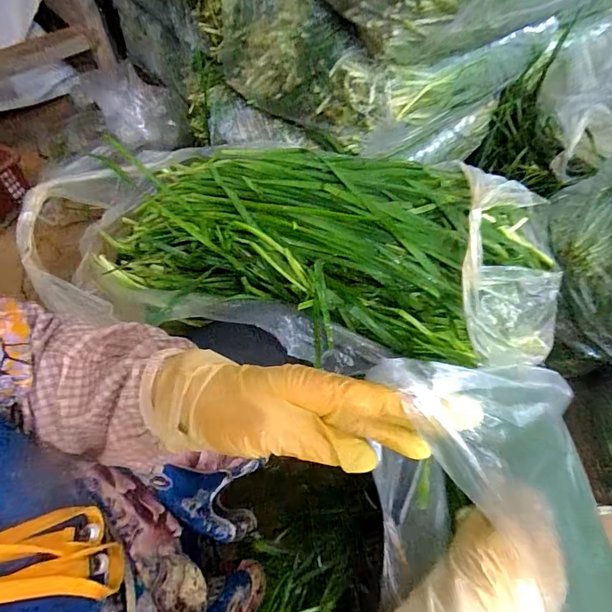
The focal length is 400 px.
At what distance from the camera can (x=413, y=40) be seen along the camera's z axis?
0.556 metres

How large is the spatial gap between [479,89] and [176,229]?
2.058 ft

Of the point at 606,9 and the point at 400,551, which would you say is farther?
the point at 606,9

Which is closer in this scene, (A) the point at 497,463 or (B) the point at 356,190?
(A) the point at 497,463

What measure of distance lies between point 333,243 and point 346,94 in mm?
308

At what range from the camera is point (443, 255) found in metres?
0.486

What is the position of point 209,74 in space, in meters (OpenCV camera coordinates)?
(-0.217, -0.519, 0.876)

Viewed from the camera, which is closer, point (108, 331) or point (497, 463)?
point (497, 463)

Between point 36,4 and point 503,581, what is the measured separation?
6.029ft

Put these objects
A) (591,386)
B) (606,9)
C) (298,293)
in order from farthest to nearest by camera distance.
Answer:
(606,9) → (591,386) → (298,293)

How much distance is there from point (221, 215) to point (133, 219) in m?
0.181

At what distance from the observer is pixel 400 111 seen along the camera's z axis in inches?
25.87

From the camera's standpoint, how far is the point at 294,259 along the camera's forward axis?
1.624 feet

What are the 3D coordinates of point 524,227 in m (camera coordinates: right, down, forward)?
(0.280, -0.102, 0.515)

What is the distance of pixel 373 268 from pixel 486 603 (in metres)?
0.328

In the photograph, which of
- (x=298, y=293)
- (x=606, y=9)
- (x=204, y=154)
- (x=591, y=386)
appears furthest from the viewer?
(x=606, y=9)

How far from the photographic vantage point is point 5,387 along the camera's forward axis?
26.8cm

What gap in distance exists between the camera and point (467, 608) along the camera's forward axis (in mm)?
274

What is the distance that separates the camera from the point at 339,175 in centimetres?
51.4

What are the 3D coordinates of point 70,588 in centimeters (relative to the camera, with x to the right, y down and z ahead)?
(-13.9, 16.6, 24.6)

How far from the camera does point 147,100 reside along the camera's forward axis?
937 millimetres

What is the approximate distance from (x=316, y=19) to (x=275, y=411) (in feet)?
2.164

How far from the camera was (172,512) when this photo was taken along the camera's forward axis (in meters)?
0.433
